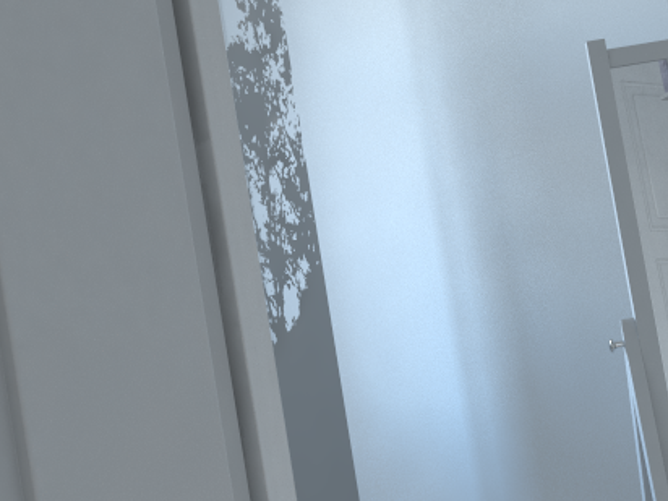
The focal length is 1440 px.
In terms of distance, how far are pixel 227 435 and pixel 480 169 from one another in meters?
3.15

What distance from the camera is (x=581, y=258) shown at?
4150mm

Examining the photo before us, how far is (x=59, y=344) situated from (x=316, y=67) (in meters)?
3.65

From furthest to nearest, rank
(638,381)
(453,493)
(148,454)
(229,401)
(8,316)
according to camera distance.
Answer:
(453,493) > (638,381) > (229,401) > (148,454) > (8,316)

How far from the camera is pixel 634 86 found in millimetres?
3061

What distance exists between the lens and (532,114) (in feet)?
13.8

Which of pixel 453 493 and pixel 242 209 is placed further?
pixel 453 493

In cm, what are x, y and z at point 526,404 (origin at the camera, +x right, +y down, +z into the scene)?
(58, 46, 429)

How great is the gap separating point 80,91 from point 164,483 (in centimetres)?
32

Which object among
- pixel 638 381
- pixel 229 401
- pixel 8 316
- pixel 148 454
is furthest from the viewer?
pixel 638 381

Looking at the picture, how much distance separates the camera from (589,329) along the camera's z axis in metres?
4.15

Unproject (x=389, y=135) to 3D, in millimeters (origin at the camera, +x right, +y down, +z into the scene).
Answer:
(176, -361, 4525)

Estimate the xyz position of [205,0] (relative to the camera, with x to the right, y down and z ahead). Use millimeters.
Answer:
(-115, -224, 1293)

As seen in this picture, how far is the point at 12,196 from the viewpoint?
1.08 metres

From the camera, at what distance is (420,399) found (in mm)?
4522

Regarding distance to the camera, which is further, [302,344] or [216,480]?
[302,344]

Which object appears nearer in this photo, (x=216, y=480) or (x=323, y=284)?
(x=216, y=480)

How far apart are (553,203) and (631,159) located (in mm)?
1150

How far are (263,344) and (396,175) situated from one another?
10.7ft

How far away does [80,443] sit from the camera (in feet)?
3.62

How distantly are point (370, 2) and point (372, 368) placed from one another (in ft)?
3.82

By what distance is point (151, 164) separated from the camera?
121 cm

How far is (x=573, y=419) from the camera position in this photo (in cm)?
420
